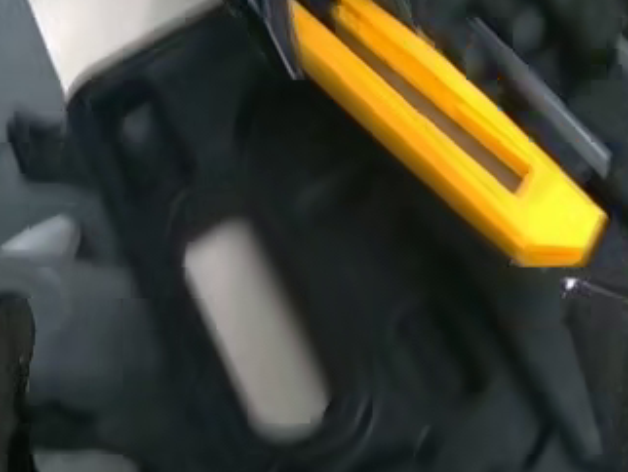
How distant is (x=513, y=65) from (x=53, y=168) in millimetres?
152

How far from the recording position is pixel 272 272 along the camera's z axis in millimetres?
248

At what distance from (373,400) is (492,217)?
0.063 m

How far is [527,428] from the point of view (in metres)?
0.202

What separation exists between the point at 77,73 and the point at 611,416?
28.1cm

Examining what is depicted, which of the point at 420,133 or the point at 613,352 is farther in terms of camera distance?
the point at 420,133

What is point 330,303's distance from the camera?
8.91 inches

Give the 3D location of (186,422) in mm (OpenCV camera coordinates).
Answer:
(-36, 51, 209)

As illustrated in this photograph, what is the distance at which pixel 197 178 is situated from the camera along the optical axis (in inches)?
9.88

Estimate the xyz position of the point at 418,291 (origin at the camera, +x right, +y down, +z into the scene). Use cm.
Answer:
(3.0, 1.6, 22.8)

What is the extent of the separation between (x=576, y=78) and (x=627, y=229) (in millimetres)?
55

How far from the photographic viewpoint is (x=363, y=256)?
0.776 feet

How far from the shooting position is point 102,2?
0.339 m

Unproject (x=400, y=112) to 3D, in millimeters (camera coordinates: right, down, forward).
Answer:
(21, -31, 192)

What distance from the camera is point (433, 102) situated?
0.192m

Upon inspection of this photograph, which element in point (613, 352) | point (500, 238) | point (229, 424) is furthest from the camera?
point (229, 424)

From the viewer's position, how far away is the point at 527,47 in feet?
0.829

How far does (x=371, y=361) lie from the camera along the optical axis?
0.212 m

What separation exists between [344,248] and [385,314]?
26 millimetres

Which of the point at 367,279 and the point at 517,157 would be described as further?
the point at 367,279

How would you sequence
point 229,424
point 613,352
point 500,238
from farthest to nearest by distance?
point 229,424, point 500,238, point 613,352

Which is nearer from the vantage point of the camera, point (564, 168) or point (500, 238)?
point (500, 238)
